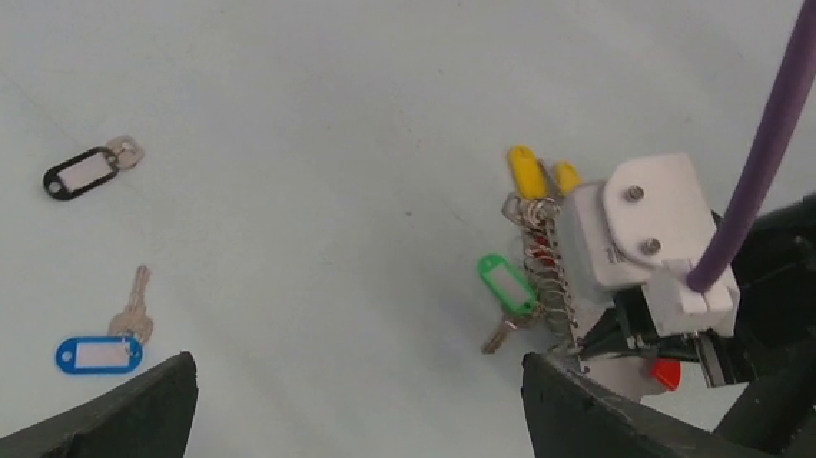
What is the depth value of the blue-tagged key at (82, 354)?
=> 32.3 centimetres
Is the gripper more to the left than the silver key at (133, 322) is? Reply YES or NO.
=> NO
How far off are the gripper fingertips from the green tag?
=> 26.1 centimetres
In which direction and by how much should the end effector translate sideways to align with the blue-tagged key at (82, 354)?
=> left: 16.1 centimetres
